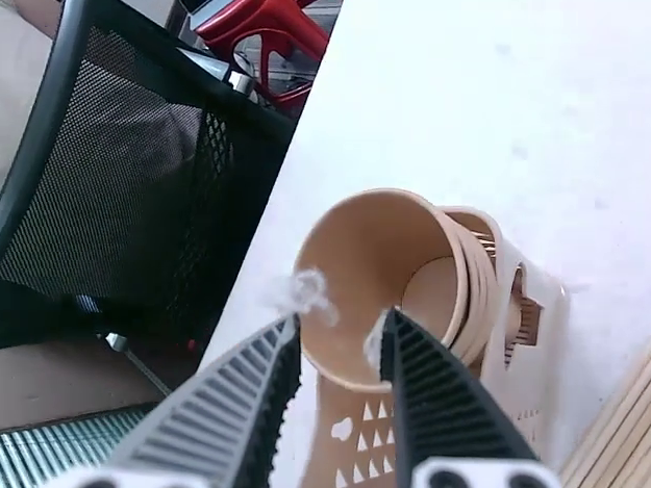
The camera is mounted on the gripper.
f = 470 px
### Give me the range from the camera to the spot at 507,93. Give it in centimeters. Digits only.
33.5

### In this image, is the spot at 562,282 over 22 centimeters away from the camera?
Yes

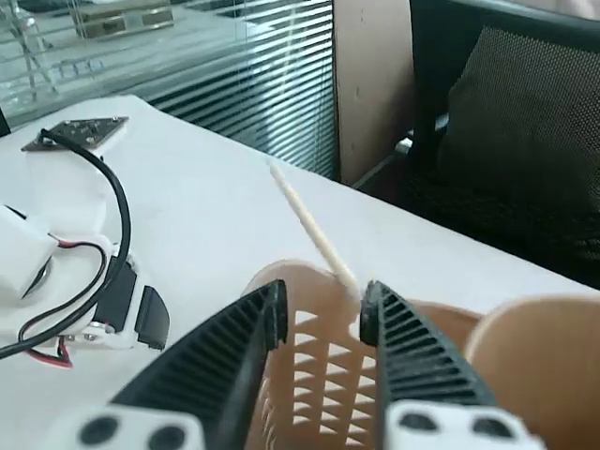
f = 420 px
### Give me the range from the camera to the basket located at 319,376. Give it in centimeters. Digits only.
23.9

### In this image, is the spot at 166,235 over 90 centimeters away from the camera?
No

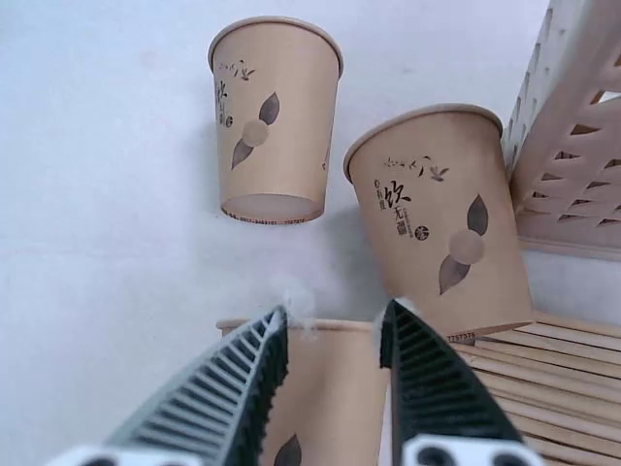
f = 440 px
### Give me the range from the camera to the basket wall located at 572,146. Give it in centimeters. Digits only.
13.6

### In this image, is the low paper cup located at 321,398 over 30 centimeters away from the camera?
No

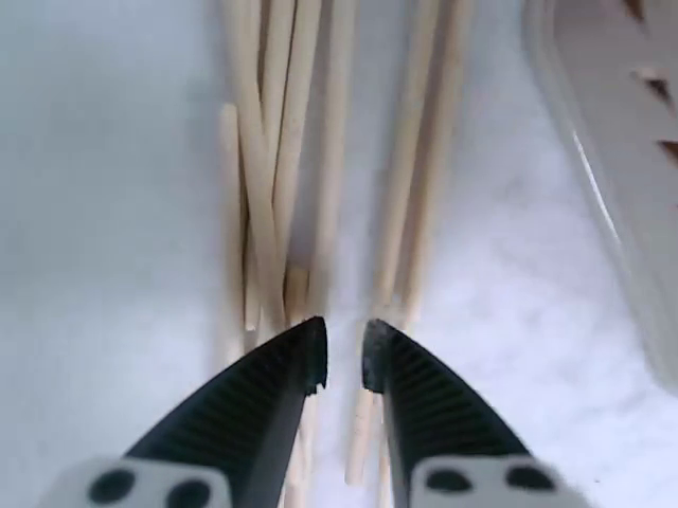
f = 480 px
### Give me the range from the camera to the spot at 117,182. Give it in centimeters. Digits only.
14.4

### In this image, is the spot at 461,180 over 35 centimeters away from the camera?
No

